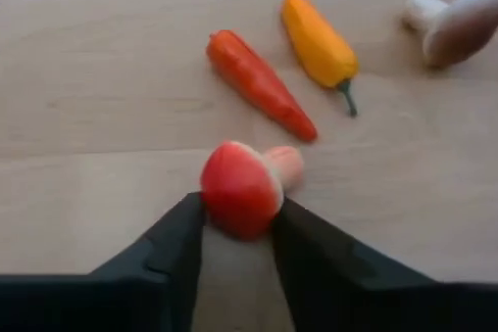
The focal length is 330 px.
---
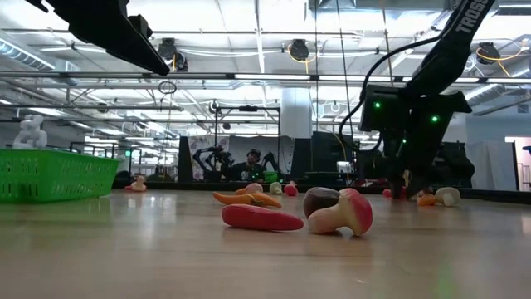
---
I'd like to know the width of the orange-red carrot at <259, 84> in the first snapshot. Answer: 15mm
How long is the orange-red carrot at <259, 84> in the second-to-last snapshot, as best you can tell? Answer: 55mm
